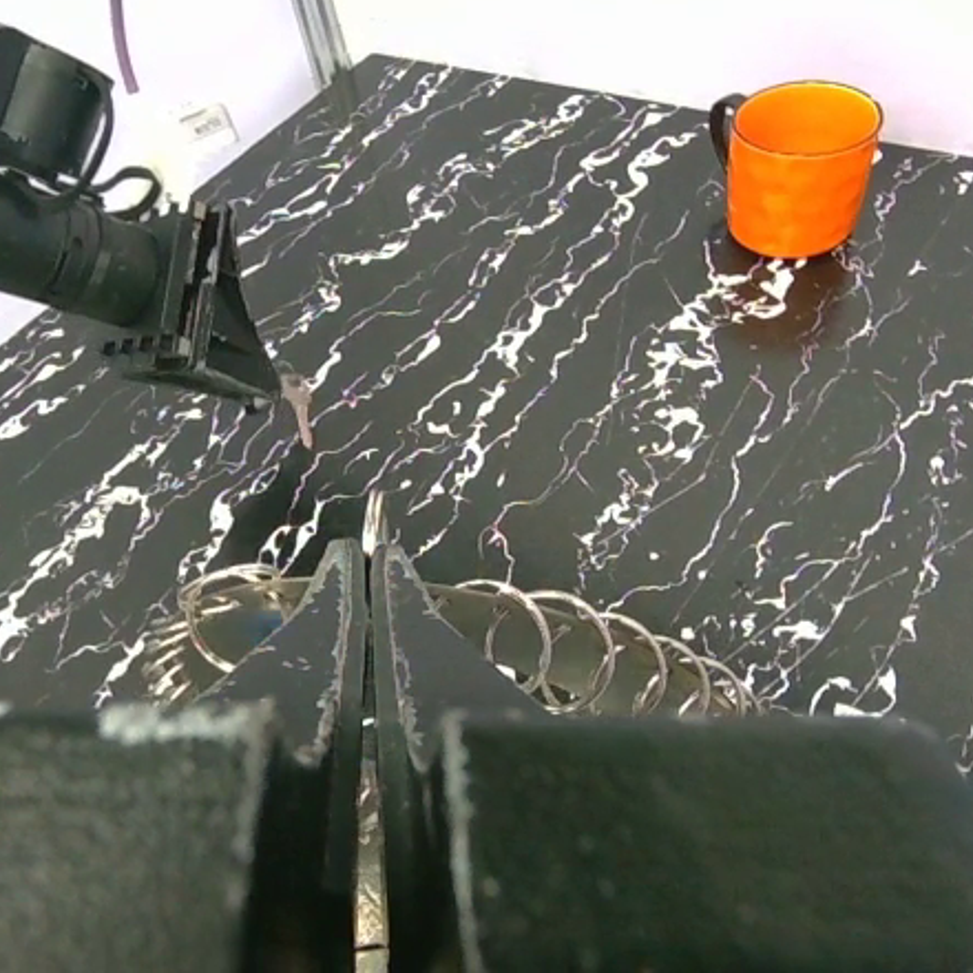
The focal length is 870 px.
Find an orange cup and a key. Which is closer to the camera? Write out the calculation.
Orange cup: pixel (779, 153), depth ~ 53.2 cm
Key: pixel (304, 403), depth ~ 60.0 cm
Comparison: 53.2 < 60.0
Closer: orange cup
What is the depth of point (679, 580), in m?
0.457
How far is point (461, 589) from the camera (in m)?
0.472
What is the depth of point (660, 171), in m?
0.684
